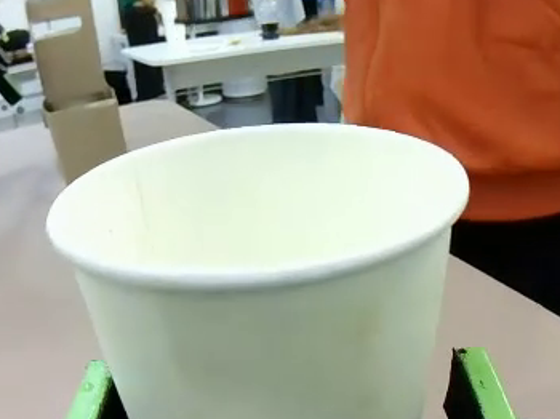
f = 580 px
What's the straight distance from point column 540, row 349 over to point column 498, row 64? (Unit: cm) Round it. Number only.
25
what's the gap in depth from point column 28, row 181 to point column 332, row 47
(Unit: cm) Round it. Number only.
127
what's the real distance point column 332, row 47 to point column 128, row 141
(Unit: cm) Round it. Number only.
131
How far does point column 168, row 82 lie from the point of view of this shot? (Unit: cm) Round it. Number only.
184
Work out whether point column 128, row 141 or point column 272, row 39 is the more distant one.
point column 272, row 39
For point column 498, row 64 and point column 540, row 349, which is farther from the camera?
point column 498, row 64
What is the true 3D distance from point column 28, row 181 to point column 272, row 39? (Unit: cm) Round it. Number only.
149
